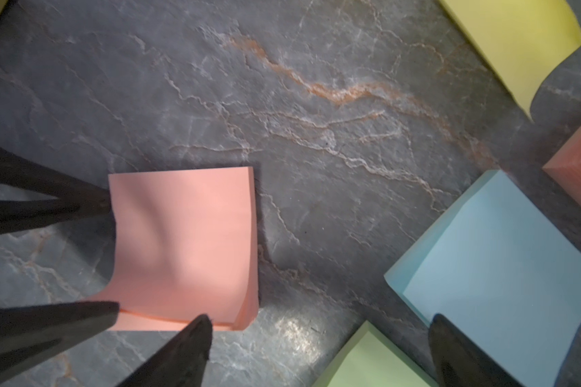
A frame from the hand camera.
If the gripper's shell got scuffed by the top yellow page at (524,34), which side, left or right in the camera's view, would the scuff least likely be on?
(1) right
(2) left
(2)
If this photo were mirrored left to right, would the light green page at (378,380) end up on the right half?
(1) yes
(2) no
(2)
Which should a helper touch first if told to work through the objects from right to left in this photo, the top yellow page at (524,34) or the light green page at (378,380)?
(1) the top yellow page
(2) the light green page
(1)
